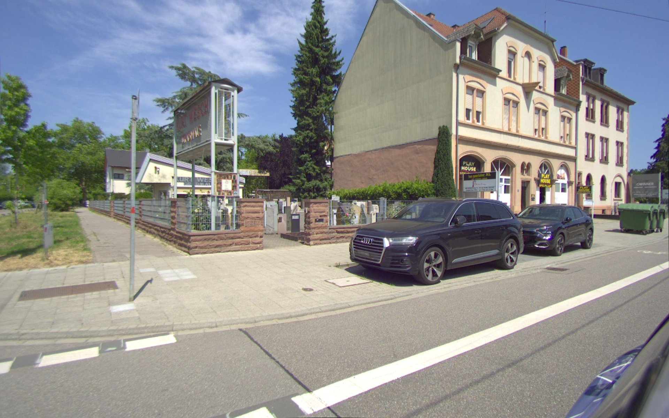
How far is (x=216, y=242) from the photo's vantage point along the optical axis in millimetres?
9049

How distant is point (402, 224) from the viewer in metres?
7.26

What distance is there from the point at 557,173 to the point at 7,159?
108ft

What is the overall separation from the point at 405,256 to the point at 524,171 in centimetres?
2200

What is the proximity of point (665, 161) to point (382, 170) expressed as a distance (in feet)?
213

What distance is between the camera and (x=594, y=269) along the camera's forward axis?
8.38 metres

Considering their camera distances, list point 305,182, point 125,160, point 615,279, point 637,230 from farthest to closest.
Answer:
point 125,160 → point 305,182 → point 637,230 → point 615,279

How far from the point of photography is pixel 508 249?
338 inches

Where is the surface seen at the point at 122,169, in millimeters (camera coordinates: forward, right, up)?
(63520, -38124, 6375)

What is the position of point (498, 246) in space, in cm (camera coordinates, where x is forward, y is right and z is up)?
(817, 397, -94)

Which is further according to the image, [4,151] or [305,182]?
[305,182]

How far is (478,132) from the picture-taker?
827 inches

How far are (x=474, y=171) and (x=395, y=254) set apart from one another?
14.5 metres

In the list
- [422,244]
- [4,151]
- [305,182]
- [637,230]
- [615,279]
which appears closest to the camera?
[422,244]

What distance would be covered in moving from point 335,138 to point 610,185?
2598 cm

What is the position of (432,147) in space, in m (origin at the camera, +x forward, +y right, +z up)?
(21.01, 6.20, 3.38)

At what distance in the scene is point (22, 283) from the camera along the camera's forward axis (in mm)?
5956

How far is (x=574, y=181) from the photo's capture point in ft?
92.3

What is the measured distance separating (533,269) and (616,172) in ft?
110

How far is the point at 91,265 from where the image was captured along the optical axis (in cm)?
727

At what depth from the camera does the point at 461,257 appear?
7.29 metres

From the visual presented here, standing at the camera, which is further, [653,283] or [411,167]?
[411,167]

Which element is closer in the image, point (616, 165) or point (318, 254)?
point (318, 254)
